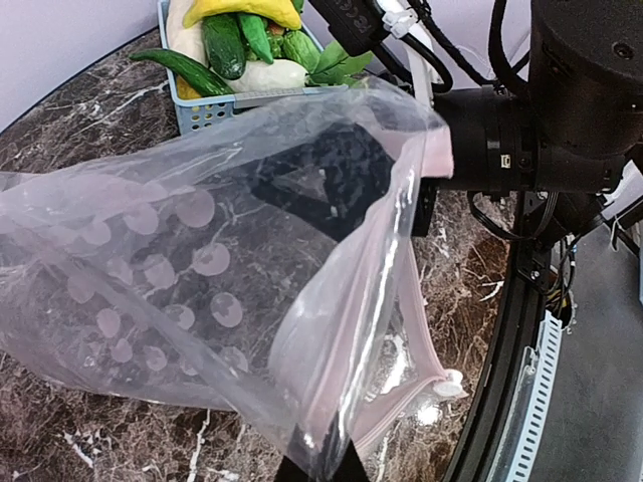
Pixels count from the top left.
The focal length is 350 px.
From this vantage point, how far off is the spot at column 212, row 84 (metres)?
Its depth is about 0.344 m.
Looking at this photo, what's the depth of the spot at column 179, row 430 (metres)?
Depth: 0.253 m.
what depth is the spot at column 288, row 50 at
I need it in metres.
It's about 0.409 m away.
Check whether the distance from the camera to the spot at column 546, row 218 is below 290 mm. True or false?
False.
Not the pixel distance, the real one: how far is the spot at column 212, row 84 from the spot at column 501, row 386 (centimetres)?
Estimated: 47.9 cm.
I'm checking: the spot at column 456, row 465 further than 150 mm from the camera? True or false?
True.
